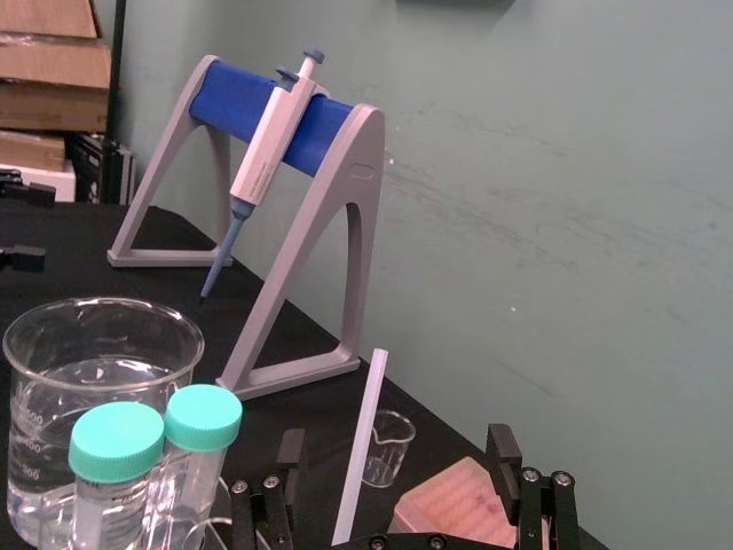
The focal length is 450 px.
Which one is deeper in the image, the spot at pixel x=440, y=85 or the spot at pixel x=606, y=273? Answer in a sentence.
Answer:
The spot at pixel x=440, y=85 is deeper.
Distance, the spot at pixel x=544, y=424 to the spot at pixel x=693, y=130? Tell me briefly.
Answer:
approx 17.1 inches
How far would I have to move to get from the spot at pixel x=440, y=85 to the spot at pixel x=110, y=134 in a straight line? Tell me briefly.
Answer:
Estimated: 31.1 inches.
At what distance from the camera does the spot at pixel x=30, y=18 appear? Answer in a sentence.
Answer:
That's 55.9 inches.
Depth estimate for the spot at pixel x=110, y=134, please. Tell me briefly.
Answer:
Maybe 41.5 inches.
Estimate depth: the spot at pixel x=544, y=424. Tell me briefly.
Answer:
Close to 26.4 inches.
